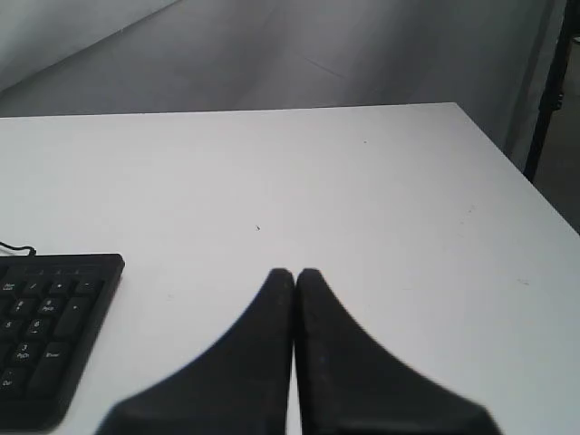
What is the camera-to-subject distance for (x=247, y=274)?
15.25 inches

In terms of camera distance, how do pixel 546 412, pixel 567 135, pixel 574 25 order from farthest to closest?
1. pixel 567 135
2. pixel 574 25
3. pixel 546 412

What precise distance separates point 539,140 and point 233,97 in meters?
0.638

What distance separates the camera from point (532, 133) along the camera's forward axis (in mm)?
951

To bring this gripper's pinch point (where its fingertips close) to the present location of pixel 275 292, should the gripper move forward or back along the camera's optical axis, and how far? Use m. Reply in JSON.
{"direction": "back", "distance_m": 0.021}

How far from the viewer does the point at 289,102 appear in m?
0.947

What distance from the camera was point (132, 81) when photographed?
2.964 ft

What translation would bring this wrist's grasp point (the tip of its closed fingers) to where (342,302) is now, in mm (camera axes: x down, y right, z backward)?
(49, 41, -239)

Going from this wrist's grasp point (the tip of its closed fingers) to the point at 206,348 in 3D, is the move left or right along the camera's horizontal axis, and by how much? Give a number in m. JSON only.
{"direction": "left", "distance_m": 0.062}

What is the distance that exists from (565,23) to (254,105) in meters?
0.597

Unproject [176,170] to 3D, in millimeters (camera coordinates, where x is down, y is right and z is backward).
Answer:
(-35, -135, -534)

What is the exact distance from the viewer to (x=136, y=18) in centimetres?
83.6

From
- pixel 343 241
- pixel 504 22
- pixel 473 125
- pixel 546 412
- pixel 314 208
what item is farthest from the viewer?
pixel 504 22

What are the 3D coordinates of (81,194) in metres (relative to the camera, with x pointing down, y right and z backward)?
(-0.006, -0.229, -0.494)

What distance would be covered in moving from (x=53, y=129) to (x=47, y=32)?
1.028ft

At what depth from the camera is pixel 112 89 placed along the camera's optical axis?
0.910 m

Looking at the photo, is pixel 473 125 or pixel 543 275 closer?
pixel 543 275

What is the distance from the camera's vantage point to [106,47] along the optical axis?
0.863m

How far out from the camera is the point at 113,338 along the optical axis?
33.4cm

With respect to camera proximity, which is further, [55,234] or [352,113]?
[352,113]

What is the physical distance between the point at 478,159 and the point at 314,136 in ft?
0.677

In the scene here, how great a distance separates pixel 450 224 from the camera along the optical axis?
1.448ft

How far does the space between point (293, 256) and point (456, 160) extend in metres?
0.260

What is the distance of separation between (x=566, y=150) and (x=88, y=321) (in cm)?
113.8

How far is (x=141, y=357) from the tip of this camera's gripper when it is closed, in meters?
0.240

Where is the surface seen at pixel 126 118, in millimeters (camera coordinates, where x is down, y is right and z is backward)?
(-120, -240, -662)
